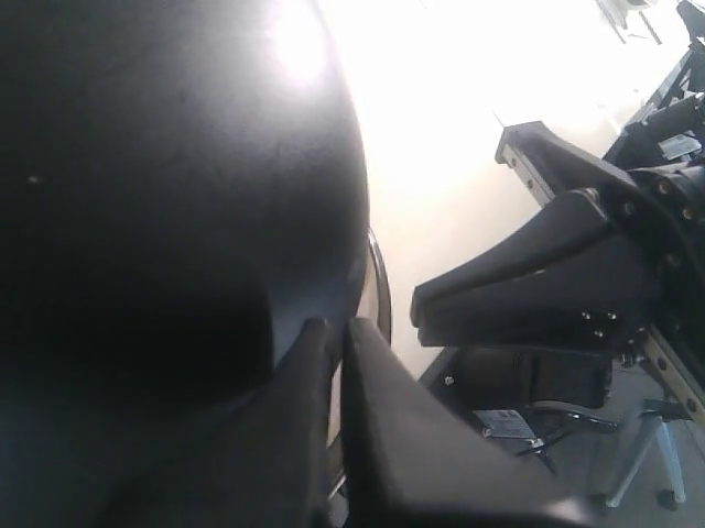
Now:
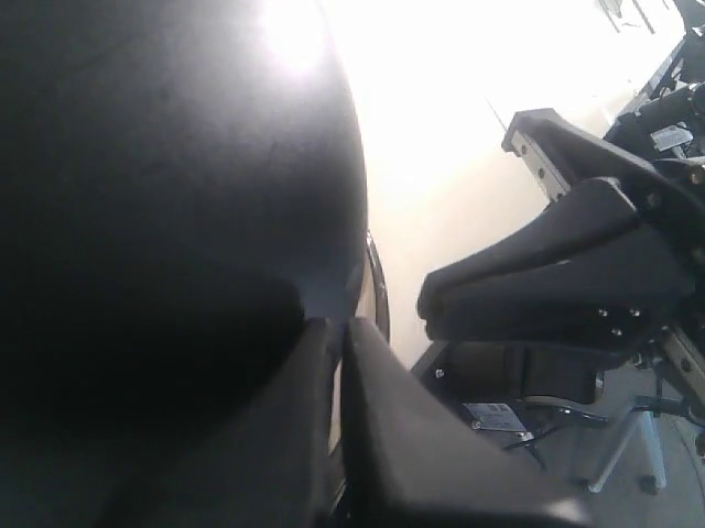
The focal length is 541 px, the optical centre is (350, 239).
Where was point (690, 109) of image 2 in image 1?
[697, 118]
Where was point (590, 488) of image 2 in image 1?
[608, 503]
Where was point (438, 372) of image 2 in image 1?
[448, 379]
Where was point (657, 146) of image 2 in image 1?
[665, 155]
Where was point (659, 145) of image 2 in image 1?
[667, 154]
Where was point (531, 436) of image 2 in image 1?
[541, 442]
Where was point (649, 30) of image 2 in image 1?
[655, 41]
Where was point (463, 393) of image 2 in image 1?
[473, 400]
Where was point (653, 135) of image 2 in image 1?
[661, 144]
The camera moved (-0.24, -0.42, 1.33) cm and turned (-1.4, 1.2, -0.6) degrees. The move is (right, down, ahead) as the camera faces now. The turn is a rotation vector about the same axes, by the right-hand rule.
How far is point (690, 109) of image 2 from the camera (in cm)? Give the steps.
Match in image 1: (697, 118)
Lens distortion: small
With the camera's turn undone = (697, 118) rotated by (1.4, -1.2, 0.6) degrees = (684, 109)
Parallax in x = 684 − 690 = -6 px, too small to triangulate
Depth by eye ≈ 96.2 cm
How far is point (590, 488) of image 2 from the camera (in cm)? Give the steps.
Match in image 1: (608, 503)
Lens distortion: small
With the camera's turn undone = (608, 503) rotated by (1.4, -1.2, 0.6) degrees = (589, 487)
Parallax in x = 589 − 590 = -1 px, too small to triangulate
Depth by eye ≈ 201.4 cm
